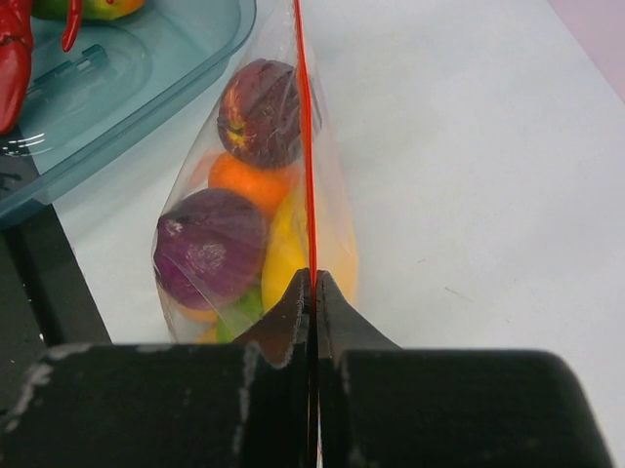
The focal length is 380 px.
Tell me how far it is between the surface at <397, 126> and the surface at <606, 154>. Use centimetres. About 28.0 cm.
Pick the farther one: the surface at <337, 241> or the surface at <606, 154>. The surface at <606, 154>, it's more distant.
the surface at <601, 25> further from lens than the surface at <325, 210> Yep
